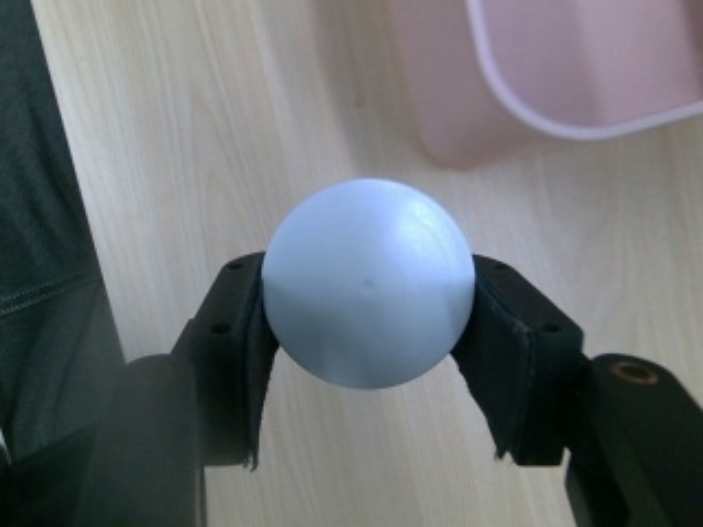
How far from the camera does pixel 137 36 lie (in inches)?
9.30

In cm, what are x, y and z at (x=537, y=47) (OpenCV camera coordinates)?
(8.8, -10.3, 23.2)

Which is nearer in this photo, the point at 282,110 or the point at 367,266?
the point at 367,266

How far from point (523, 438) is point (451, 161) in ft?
0.596

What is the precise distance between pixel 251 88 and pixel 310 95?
30 mm

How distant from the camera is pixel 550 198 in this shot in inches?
9.50

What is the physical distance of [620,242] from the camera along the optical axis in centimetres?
24.3

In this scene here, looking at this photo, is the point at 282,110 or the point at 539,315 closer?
the point at 539,315

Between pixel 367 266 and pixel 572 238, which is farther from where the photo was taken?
pixel 572 238

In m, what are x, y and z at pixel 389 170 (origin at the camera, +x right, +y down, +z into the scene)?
(0.019, -0.047, 0.241)

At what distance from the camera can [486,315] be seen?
87 millimetres

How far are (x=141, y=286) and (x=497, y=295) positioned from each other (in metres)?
0.213

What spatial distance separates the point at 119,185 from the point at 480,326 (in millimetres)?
217

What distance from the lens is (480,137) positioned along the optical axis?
237mm

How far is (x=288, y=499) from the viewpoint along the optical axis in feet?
0.852

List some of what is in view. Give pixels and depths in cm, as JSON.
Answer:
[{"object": "table", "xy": [218, 132], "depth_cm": 24.0}]

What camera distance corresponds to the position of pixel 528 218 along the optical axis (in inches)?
9.55

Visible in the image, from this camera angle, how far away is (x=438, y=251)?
8.9cm
